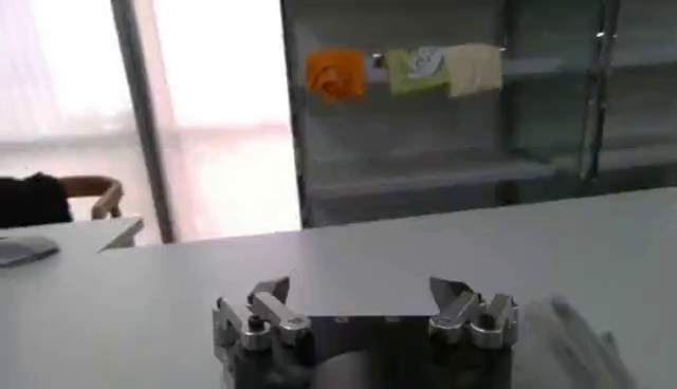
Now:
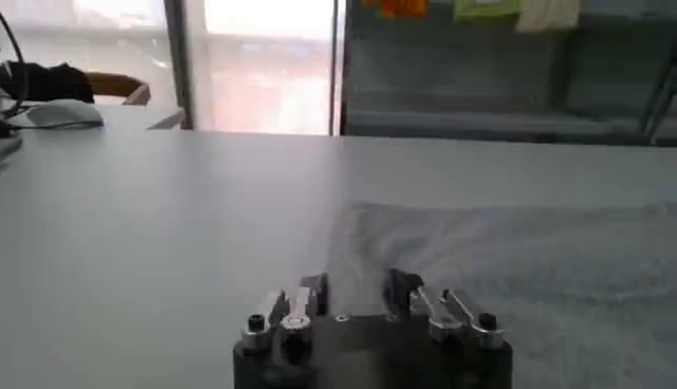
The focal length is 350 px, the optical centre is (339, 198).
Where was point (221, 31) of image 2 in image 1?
[190, 123]
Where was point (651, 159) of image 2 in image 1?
[570, 212]
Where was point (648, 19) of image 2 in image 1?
[562, 73]
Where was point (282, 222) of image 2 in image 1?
[206, 351]
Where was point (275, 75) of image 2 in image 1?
[242, 156]
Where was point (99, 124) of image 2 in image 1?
[54, 251]
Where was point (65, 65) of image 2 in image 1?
[38, 174]
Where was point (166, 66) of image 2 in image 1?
[138, 161]
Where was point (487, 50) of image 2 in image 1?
[433, 110]
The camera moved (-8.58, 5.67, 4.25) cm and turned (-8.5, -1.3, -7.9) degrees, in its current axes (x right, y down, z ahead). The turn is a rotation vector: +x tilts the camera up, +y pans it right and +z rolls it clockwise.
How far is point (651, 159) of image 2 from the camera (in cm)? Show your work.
Same point in image 1: (570, 212)
Lens distortion: small
Corrected for the turn = (570, 212) rotated by (8.5, 1.3, 7.9) degrees = (581, 193)
Disparity in x = 581 - 651 = -70 px
Pixels from centre = 581 - 339 = 242 px
Depth = (focal length * move right - pixels from centre * move ahead) / disparity = (350 * (-8.58) - 242 * 4.25) / (-70) = (-3003 - 1028.5) / (-70) = -4031.5 / (-70) = 57.6 cm
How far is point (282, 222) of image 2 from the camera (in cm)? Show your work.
Same point in image 1: (206, 351)
Lens distortion: small
Corrected for the turn = (206, 351) rotated by (8.5, 1.3, 7.9) degrees = (206, 274)
Disparity in x = 206 - 282 = -76 px
Pixels from centre = 206 - 339 = -133 px
Depth = (focal length * move right - pixels from centre * move ahead) / disparity = (350 * (-8.58) - (-133) * 4.25) / (-76) = (-3003 - (-565.25)) / (-76) = -2437.75 / (-76) = 32.1 cm
